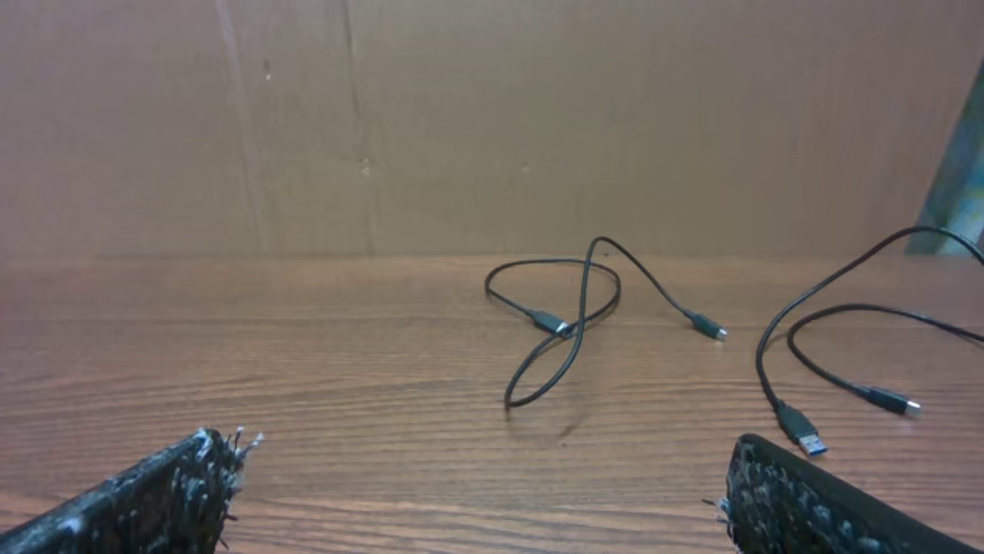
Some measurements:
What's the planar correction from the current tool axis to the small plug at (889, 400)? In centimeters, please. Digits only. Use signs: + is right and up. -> 29.7, -16.6
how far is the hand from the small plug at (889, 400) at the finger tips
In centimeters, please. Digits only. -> 40.8
